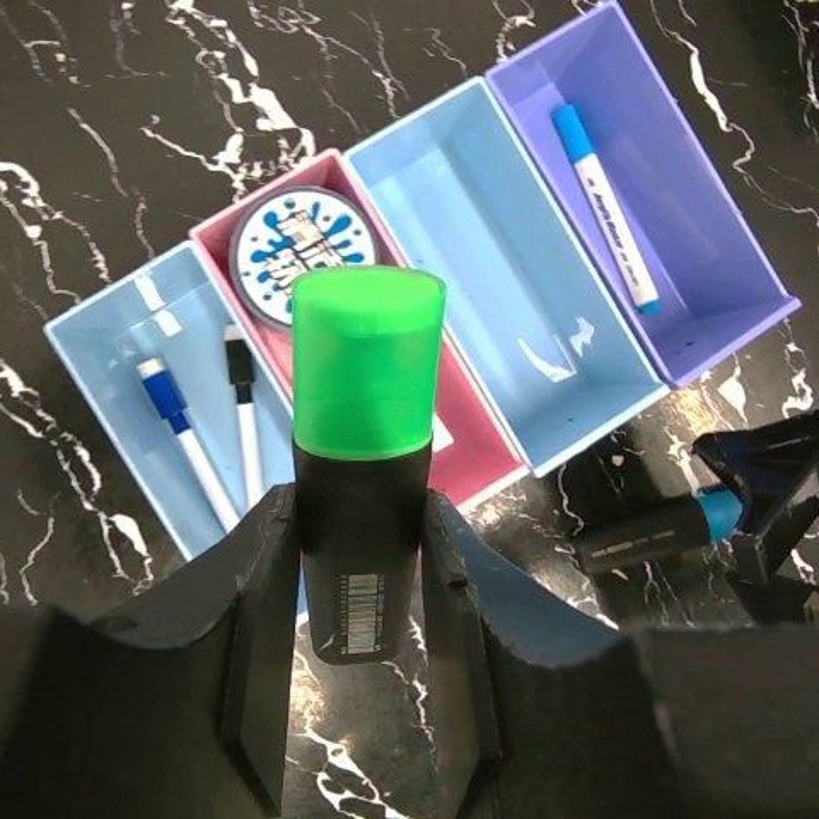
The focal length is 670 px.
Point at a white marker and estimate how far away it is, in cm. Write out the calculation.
Location: (577, 140)
Opposite edges: (561, 107), (653, 313)
Apparent span = sqrt((653 - 561)^2 + (313 - 107)^2) = 226 px
Physical span ≈ 12.3 cm
Depth = focal length * physical span / apparent span = 670 * 12.3 / 226 = 36.5 cm
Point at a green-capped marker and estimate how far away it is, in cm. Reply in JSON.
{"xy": [367, 323], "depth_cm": 10.2}
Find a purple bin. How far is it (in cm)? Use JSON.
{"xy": [720, 290], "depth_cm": 34.7}
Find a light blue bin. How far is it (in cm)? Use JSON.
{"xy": [456, 186], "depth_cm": 36.4}
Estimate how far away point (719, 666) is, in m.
0.032
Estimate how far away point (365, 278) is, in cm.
11.2
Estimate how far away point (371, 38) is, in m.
0.363
